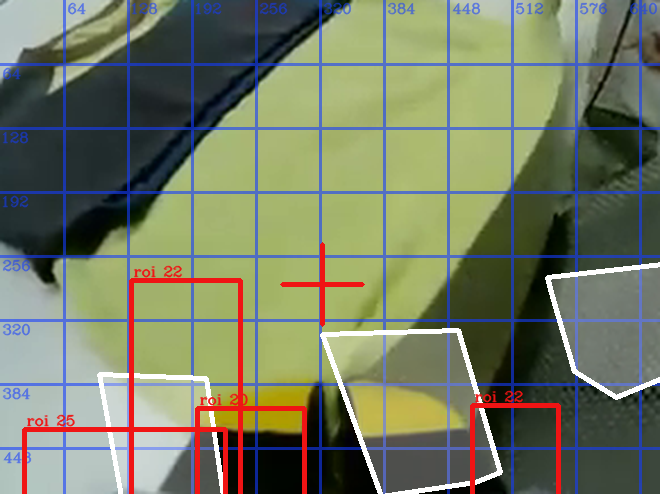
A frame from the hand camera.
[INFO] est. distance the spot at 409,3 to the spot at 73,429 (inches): 14.6
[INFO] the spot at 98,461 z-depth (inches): 6.9
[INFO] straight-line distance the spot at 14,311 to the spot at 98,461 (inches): 3.6
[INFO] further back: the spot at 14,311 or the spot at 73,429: spot at 14,311
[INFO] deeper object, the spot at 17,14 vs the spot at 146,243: spot at 17,14
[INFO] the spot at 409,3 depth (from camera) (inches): 13.7
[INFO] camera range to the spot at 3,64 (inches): 12.6
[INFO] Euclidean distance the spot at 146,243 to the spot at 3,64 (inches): 10.1
